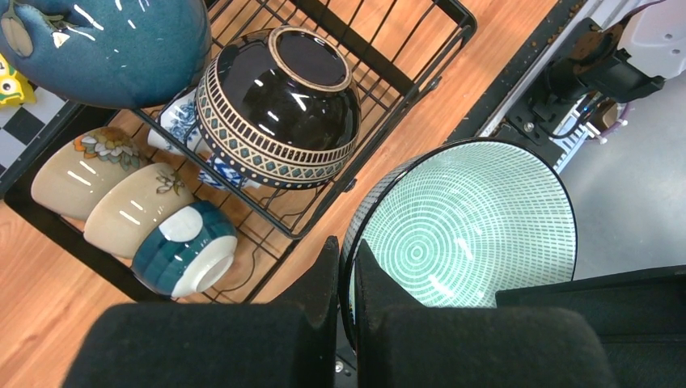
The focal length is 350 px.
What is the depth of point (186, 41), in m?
0.216
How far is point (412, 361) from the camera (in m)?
0.031
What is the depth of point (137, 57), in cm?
19.7
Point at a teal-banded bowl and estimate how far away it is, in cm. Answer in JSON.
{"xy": [184, 255], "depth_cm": 35.2}
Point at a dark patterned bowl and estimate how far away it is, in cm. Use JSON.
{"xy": [277, 99], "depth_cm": 19.0}
